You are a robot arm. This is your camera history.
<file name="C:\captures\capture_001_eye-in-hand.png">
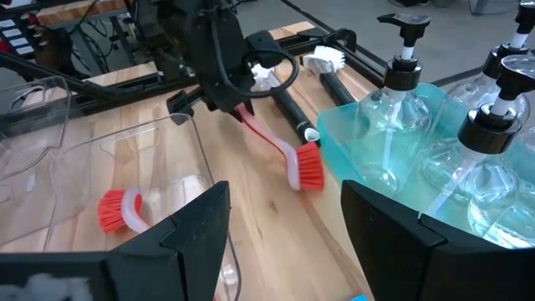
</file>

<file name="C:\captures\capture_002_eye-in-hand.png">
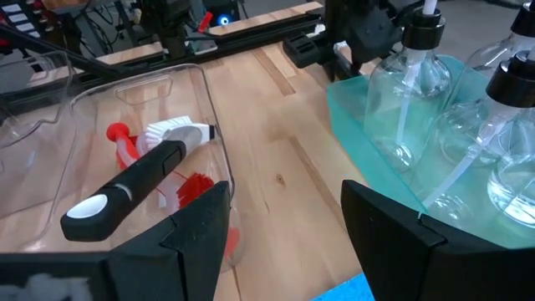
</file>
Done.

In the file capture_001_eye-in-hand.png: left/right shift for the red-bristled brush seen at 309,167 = 4.5 centimeters to the right.
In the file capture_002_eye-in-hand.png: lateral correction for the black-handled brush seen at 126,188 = Left.
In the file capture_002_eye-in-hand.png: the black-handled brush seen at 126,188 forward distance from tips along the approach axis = 11.0 centimeters.
